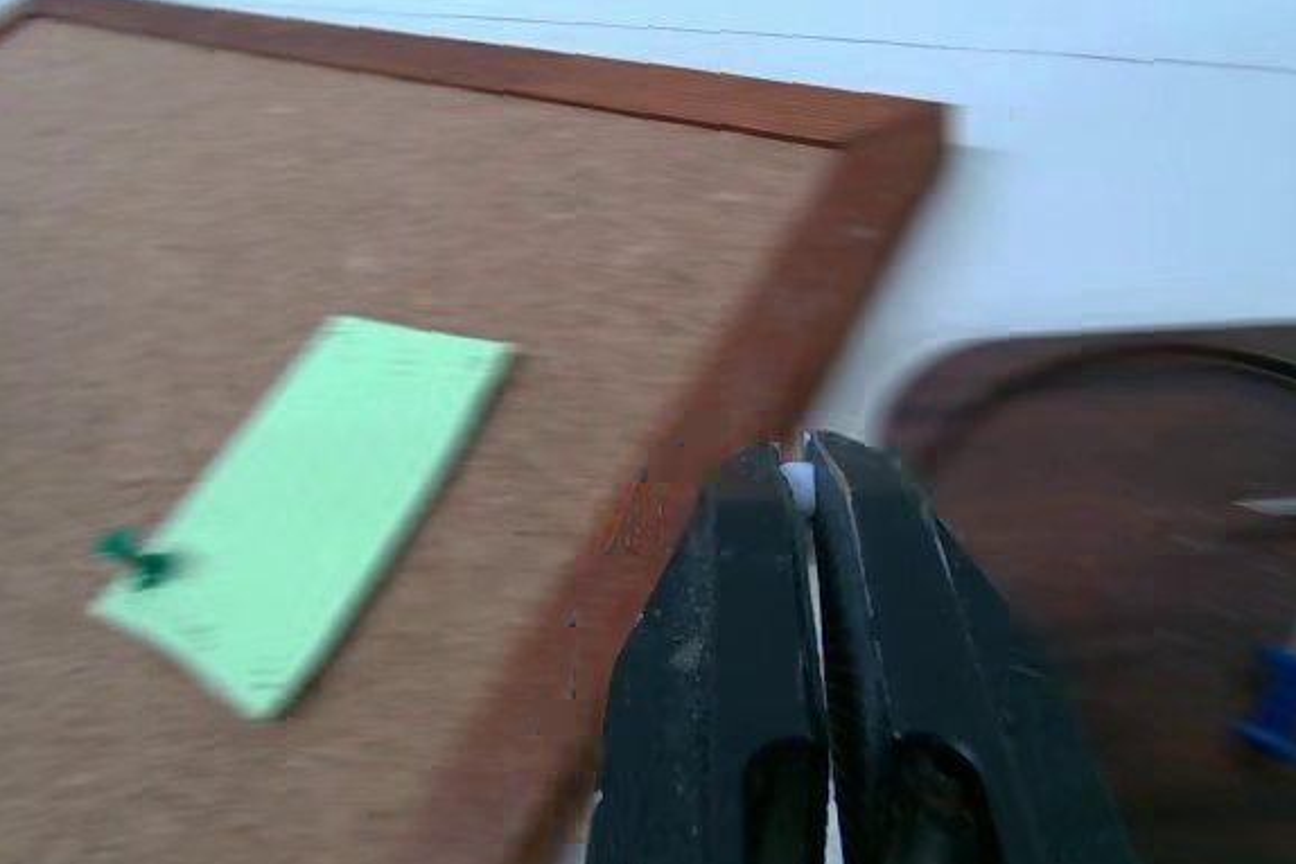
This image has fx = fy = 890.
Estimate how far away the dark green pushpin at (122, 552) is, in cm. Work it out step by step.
Actual size ≈ 1.3 cm
Edge pixels: (100, 539), (163, 578)
Size in the image = √((163 − 100)² + (578 − 539)²) = 74 px
Distance from the camera = focal length × actual size / size in the image = 890 × 1.3 / 74 = 15.6 cm
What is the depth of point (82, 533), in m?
0.175
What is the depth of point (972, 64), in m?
0.229
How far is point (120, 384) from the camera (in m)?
0.201
